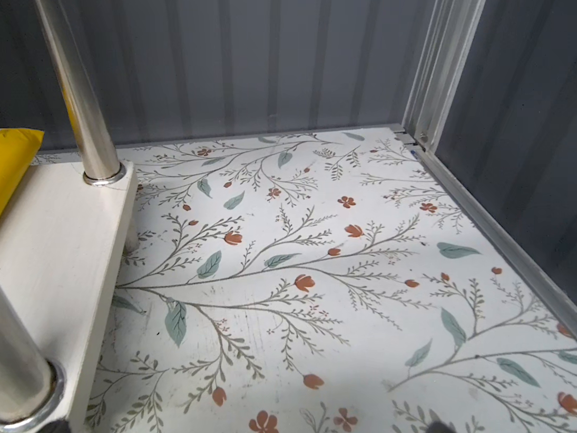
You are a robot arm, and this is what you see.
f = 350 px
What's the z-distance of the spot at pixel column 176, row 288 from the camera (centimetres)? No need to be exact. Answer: 26 cm
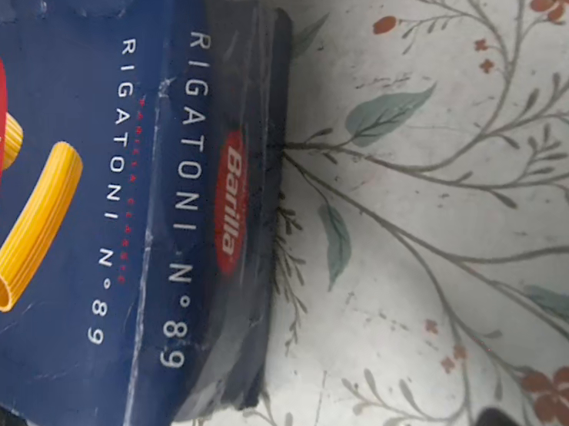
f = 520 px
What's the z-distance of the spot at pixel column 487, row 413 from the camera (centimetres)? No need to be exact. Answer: 10 cm
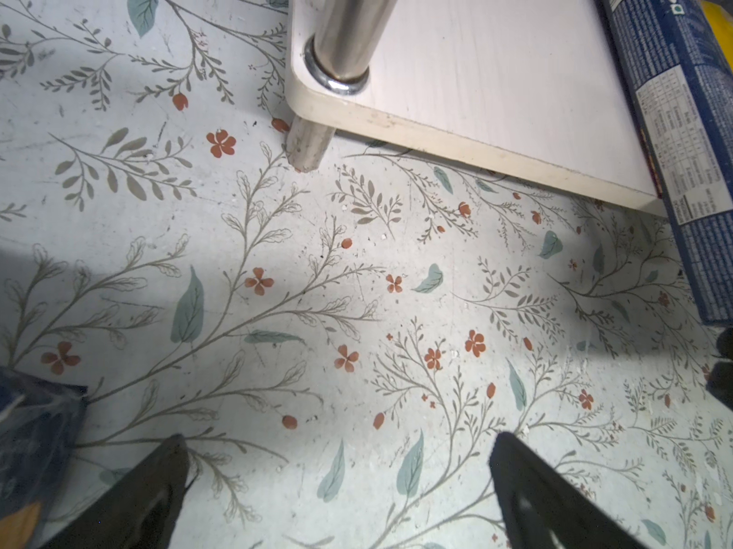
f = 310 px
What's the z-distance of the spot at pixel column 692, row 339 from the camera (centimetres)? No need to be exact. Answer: 33 cm
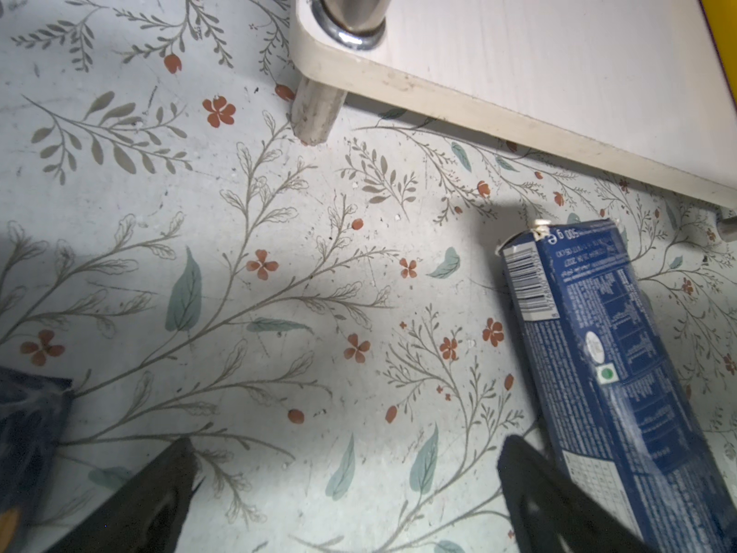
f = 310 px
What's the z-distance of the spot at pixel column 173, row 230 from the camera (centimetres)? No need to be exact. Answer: 13 cm
